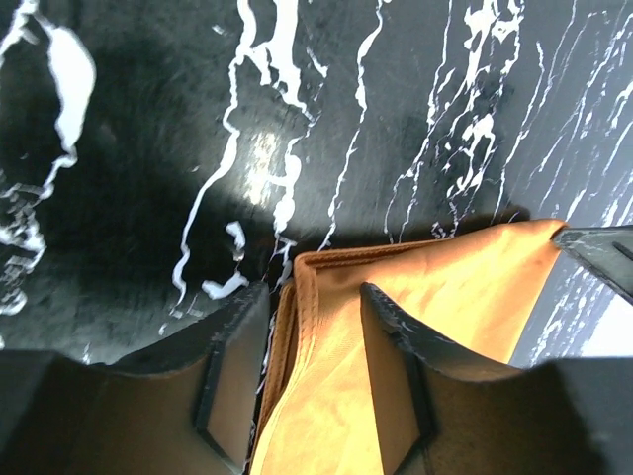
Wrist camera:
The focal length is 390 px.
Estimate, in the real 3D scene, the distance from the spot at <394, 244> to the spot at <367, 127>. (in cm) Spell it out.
six centimetres
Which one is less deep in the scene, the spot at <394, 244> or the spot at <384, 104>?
the spot at <384, 104>
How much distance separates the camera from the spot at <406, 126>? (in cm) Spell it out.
sixteen centimetres
